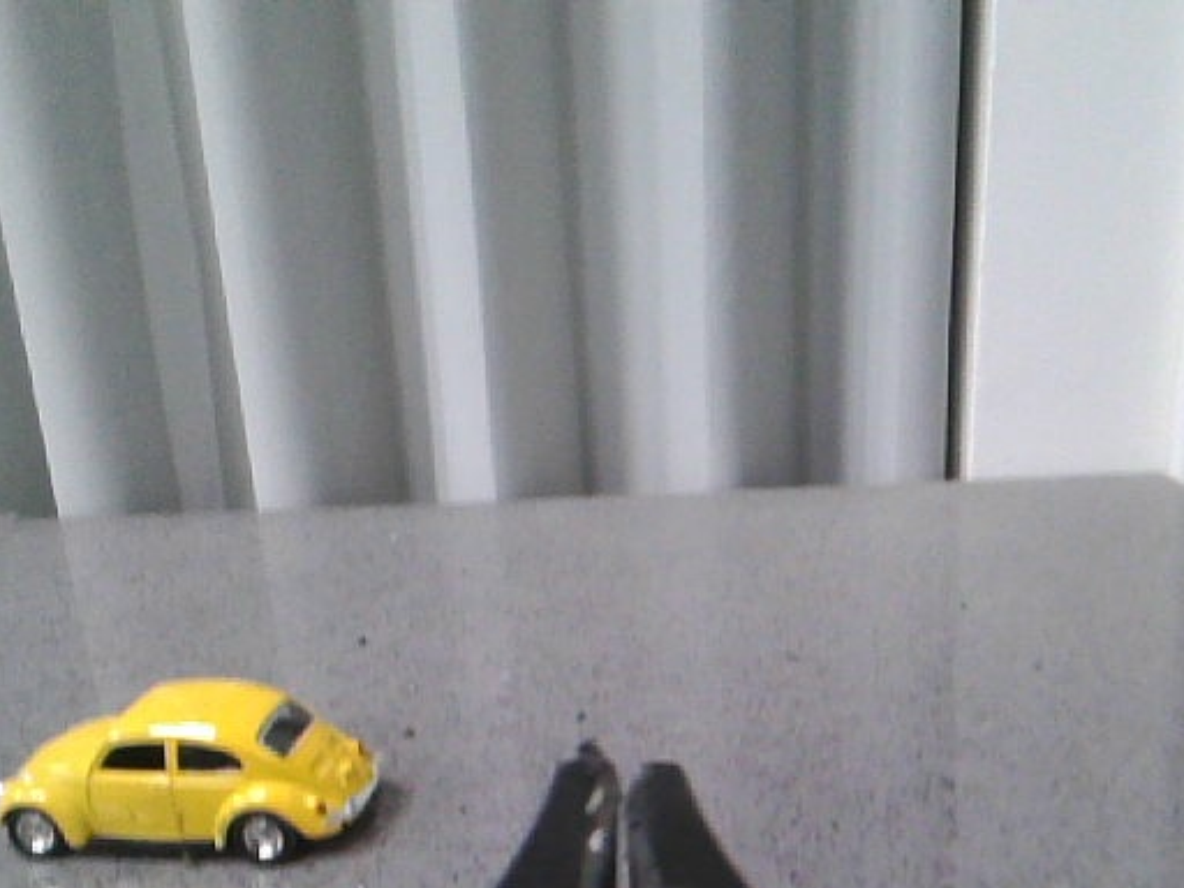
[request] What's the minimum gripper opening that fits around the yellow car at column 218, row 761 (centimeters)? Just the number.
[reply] 4.7
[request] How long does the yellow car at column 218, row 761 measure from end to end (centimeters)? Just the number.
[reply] 10.2
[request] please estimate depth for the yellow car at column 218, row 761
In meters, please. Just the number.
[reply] 0.323
